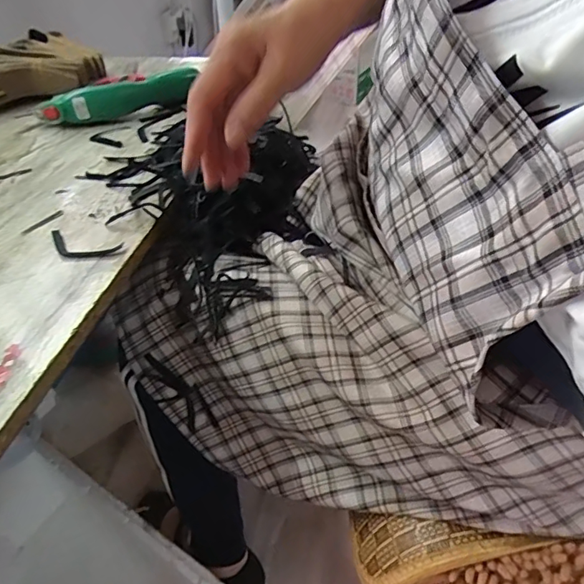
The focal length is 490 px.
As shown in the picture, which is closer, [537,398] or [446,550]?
[537,398]

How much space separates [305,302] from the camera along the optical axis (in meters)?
0.412

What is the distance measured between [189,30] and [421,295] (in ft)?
5.793

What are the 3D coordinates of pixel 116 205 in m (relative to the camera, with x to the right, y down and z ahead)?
(-0.180, -0.089, 0.498)

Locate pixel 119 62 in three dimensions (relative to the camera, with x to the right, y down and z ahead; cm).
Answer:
(-28.7, -38.2, 81.5)

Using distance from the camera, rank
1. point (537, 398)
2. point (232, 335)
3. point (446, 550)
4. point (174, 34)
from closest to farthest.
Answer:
point (537, 398)
point (446, 550)
point (232, 335)
point (174, 34)

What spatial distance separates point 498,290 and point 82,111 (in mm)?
601

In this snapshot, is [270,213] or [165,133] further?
[165,133]

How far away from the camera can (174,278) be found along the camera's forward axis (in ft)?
1.512

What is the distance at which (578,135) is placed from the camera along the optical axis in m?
0.171

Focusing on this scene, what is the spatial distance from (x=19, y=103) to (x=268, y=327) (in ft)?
1.905

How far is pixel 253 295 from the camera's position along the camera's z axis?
16.53 inches

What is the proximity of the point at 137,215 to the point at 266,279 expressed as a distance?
0.485 ft

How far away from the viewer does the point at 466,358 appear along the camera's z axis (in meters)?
0.229

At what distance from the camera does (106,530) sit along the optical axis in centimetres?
71.8

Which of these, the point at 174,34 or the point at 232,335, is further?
the point at 174,34

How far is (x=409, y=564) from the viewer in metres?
0.375

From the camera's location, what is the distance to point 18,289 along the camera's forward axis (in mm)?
399

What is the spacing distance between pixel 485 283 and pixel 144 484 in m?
0.784

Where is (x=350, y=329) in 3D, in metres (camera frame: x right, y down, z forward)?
(0.044, 0.028, 0.368)

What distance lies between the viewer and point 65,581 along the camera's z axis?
67.8 centimetres

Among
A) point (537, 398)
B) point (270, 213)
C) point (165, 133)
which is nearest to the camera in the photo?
point (537, 398)

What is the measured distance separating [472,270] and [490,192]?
1.29 inches
